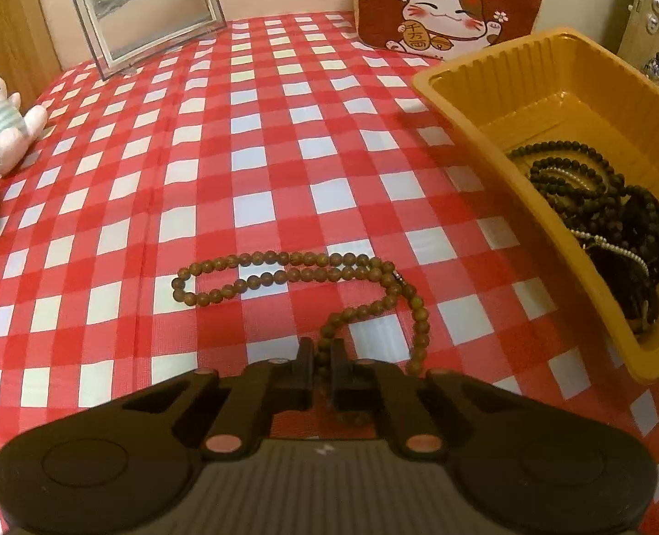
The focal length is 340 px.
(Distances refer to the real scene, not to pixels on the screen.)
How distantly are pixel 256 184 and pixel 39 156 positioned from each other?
29.6cm

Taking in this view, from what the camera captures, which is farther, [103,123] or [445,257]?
[103,123]

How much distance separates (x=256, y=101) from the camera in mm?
305

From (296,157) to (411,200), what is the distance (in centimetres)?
9.4

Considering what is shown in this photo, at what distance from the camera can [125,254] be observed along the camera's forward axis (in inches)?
7.99

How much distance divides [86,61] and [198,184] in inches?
20.56

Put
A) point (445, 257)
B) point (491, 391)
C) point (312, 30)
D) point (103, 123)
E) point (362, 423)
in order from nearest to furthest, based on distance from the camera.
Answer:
point (491, 391) → point (362, 423) → point (445, 257) → point (103, 123) → point (312, 30)

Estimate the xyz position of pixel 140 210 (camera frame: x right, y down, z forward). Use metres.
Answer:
(-0.141, -0.042, 0.224)

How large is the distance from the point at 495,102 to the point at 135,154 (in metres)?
0.330

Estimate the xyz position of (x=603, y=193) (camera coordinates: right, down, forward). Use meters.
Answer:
(0.208, -0.055, 0.193)

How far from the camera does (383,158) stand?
10.09 inches

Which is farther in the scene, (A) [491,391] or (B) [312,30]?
(B) [312,30]

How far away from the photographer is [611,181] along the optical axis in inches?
7.98

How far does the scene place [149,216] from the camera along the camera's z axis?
0.222 m

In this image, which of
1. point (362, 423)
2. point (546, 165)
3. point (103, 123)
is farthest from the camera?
point (103, 123)

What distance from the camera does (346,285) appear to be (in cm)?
19.4

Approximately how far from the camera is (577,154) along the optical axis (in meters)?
0.229

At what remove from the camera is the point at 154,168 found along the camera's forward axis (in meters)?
0.250

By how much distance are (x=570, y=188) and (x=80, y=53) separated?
773 mm

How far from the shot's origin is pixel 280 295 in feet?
0.625

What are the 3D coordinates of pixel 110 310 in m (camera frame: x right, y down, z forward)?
(-0.135, 0.027, 0.179)

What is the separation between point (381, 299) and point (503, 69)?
0.235m

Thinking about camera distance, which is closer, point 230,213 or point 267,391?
point 267,391
